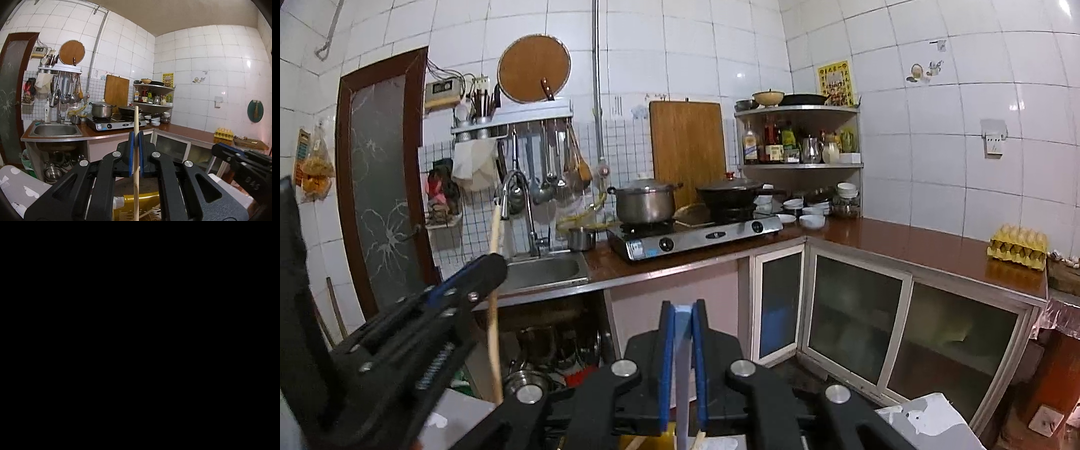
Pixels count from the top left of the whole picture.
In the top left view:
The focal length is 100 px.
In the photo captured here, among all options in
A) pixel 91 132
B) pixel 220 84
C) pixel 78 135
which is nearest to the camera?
pixel 78 135

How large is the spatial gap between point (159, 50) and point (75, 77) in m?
1.848

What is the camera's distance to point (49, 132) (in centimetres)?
67.4

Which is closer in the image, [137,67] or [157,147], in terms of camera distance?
[157,147]

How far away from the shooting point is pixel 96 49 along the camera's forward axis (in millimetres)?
1258

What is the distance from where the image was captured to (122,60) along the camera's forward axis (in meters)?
1.635

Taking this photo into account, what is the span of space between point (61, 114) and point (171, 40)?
7.923 ft

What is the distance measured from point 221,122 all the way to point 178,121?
2.584ft

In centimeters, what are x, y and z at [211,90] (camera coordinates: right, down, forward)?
(119.2, -28.0, 132.5)

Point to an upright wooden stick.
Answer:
(136, 152)

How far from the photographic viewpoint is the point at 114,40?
57.22 inches

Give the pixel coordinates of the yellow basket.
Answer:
(144, 202)

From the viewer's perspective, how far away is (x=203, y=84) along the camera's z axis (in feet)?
4.678

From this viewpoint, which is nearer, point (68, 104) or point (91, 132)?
point (91, 132)

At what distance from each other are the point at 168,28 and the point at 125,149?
2.505 m

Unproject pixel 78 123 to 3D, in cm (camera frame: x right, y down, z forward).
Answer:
(-69.5, 18.2, 111.3)

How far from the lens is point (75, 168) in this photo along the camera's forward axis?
0.056 m

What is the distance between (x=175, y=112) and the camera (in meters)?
1.796

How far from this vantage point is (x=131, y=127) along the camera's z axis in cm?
124.8
